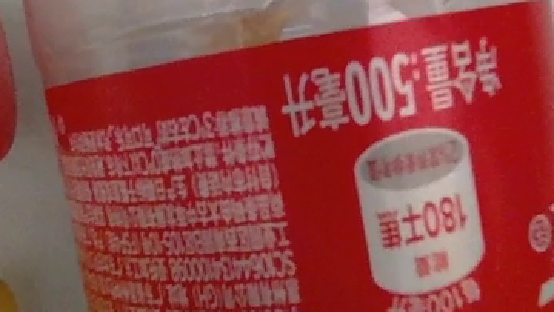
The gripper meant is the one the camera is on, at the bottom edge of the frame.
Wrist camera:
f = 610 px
camera range to the red-labelled bottle at <311, 179>: 0.049m.
the red-labelled bottle at <311, 179> above/below tool axis (wrist cam): 0.044m up.
